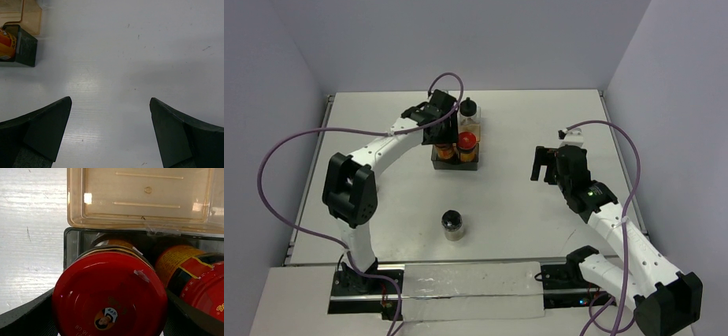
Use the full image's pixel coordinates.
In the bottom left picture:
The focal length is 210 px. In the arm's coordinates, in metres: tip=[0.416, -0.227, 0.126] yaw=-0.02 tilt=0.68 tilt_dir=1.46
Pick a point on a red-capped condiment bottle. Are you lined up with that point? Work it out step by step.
Red-capped condiment bottle: pixel (109, 304)
Where the gripper would land if lowered vertically: (110, 290)
Error right in the picture: about -0.001 m
Error up in the picture: about 0.005 m, ignoring height (the point only appears below the landing spot because of the viewpoint)
Picture right, in the arm's axes = (cos(yaw), sin(yaw)) = (cos(-0.02), sin(-0.02)) = (1.000, -0.020)
Picture up, in the arm's axes = (-sin(yaw), cos(yaw)) = (0.020, 1.000)
Move = error right * picture right + error up * picture up = -0.001 * (1.000, -0.020) + 0.005 * (0.020, 1.000) = (-0.001, 0.005) m
Target = tip + move = (0.416, -0.227) + (-0.001, 0.005) = (0.415, -0.222) m
Length of the move = sqrt((-0.001)^2 + 0.005^2) = 0.005 m
Lined up (within 0.02 m)? 0.005 < 0.02, so yes
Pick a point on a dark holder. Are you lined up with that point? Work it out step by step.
Dark holder: pixel (75, 240)
Where the gripper would land if lowered vertically: (110, 290)
Error right in the picture: about -0.031 m
Error up in the picture: about 0.029 m
Picture right, in the arm's axes = (cos(yaw), sin(yaw)) = (cos(-0.02), sin(-0.02)) = (1.000, -0.020)
Picture up, in the arm's axes = (-sin(yaw), cos(yaw)) = (0.020, 1.000)
Move = error right * picture right + error up * picture up = -0.031 * (1.000, -0.020) + 0.029 * (0.020, 1.000) = (-0.030, 0.030) m
Target = tip + move = (0.416, -0.227) + (-0.030, 0.030) = (0.386, -0.197) m
Length of the move = sqrt((-0.030)^2 + 0.030^2) = 0.042 m
Lined up (within 0.02 m)? 0.042 >= 0.02, so no
